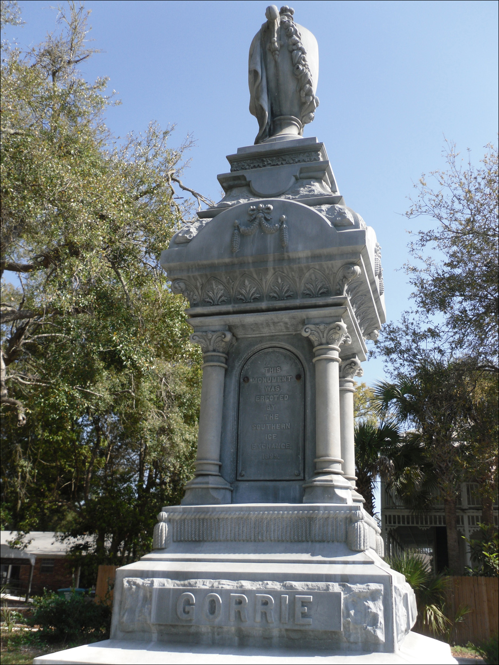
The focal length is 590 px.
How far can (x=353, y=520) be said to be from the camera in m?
5.10

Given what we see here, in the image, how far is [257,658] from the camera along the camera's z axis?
172 inches

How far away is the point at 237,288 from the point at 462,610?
12.8 m

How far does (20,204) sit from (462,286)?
36.4ft

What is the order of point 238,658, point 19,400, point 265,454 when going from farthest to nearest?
point 19,400, point 265,454, point 238,658

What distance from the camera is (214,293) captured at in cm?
645

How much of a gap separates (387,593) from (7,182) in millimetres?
11236

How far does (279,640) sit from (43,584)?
38645mm

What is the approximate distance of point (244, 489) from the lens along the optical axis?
597cm

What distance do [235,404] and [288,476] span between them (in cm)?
94

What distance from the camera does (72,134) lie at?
14.8m

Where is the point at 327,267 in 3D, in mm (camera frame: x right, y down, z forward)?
(789, -665, 6043)

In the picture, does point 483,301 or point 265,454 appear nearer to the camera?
point 265,454

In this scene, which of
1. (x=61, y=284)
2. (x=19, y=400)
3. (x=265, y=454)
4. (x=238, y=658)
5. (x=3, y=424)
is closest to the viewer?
(x=238, y=658)

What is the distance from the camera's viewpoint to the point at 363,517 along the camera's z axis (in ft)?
17.5

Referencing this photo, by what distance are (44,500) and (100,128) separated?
14.2 metres

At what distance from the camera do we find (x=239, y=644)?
4.75 metres

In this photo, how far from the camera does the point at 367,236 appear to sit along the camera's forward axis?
6238 millimetres

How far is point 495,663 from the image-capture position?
884 cm

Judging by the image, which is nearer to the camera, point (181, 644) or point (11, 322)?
point (181, 644)

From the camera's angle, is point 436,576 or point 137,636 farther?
point 436,576

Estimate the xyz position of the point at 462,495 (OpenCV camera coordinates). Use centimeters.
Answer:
(783, 598, 2180)

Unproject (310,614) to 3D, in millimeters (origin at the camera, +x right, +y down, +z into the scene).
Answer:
(477, 2198, 4633)
